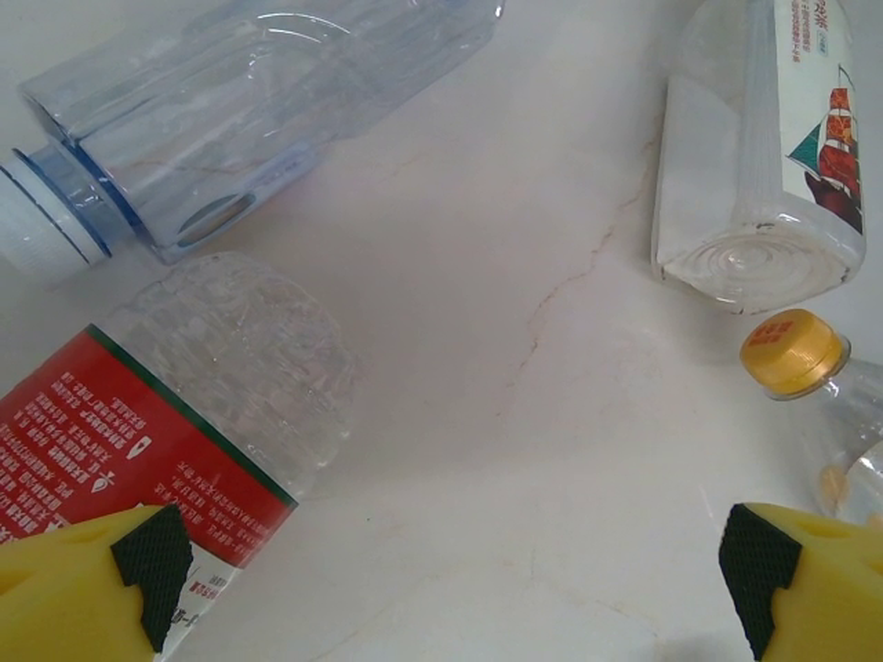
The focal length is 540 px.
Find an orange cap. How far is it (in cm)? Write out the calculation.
Position in the image: (791, 352)
Opposite edges: (760, 384), (826, 323)
Size in the image = sqrt((826 - 760)^2 + (384 - 323)^2) = 90 px
Real size ≈ 3.0 cm
Distance from the camera = focal length * real size / size in the image = 540 * 3.0 / 90 = 18.0 cm
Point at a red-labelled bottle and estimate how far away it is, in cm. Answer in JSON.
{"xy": [167, 426], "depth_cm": 10.9}
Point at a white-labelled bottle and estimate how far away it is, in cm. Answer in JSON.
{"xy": [773, 152], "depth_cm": 17.9}
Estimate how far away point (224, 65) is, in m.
0.145
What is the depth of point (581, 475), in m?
0.197
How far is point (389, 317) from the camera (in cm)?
19.1
